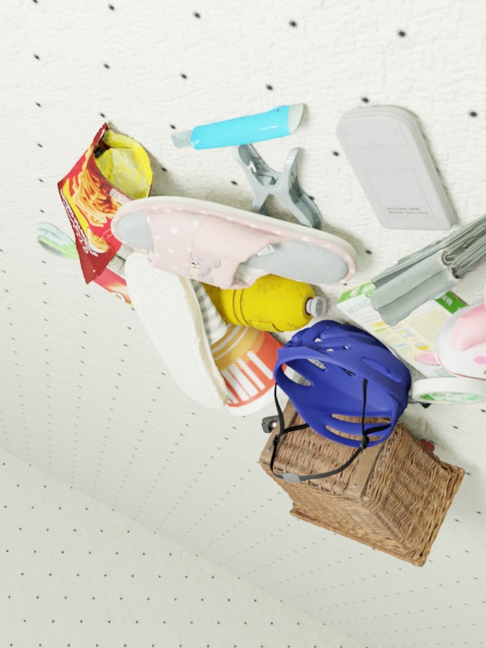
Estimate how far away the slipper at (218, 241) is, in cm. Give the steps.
Opposite edges: (113, 217), (351, 278)
True size parallel to the image plane ~ 26.9 cm
Size in the image = sqrt((351 - 113)**2 + (278 - 217)**2) = 246 px
Focal length ~ 830 px
Depth = focal length * true size / size in the image = 830 * 26.9 / 246 = 90.8 cm
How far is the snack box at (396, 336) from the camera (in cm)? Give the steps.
Opposite edges: (336, 305), (466, 305)
True size parallel to the image plane ~ 15.1 cm
Size in the image = 466 - 336 = 130 px
Depth = focal length * true size / size in the image = 830 * 15.1 / 130 = 96.4 cm
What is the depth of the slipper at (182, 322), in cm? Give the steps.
Opposite edges: (145, 255), (209, 407)
True size parallel to the image plane ~ 21.3 cm
Size in the image = sqrt((209 - 145)**2 + (407 - 255)**2) = 165 px
Depth = focal length * true size / size in the image = 830 * 21.3 / 165 = 107.1 cm
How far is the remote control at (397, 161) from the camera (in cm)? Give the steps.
Opposite edges: (368, 106), (420, 230)
True size parallel to the image plane ~ 12.4 cm
Size in the image = sqrt((420 - 368)**2 + (230 - 106)**2) = 134 px
Depth = focal length * true size / size in the image = 830 * 12.4 / 134 = 76.8 cm
